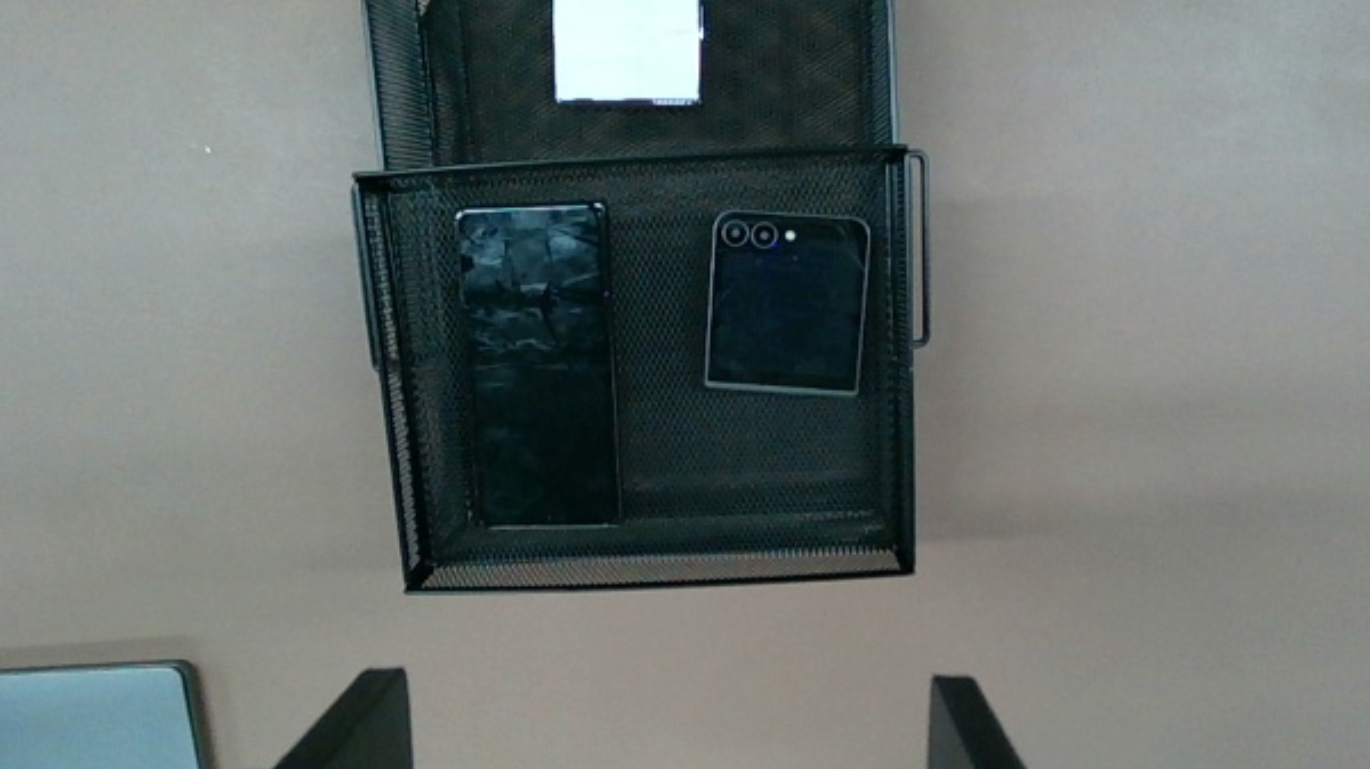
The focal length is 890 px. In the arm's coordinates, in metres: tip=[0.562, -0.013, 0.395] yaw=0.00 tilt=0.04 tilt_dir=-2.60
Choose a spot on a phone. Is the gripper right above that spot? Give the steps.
Phone: pixel (535, 258)
Spot straight below the gripper: (726, 420)
Gap right in the image ~ -0.089 m
Gap up in the image ~ 0.081 m
Image right, in the arm's axes = (cos(yaw), sin(yaw)) = (cos(0.00), sin(0.00)) = (1.000, 0.000)
Image up, in the arm's axes = (-sin(yaw), cos(yaw)) = (0.000, 1.000)
Move = gap right * image right + gap up * image up = -0.089 * (1.000, 0.000) + 0.081 * (0.000, 1.000) = (-0.089, 0.081) m
New position = tip + move = (0.562, -0.013) + (-0.089, 0.081) = (0.473, 0.068) m
Distance to move = sqrt((-0.089)**2 + 0.081**2) = 0.120 m
Lined up (within 0.02 m)? 0.120 >= 0.02, so no
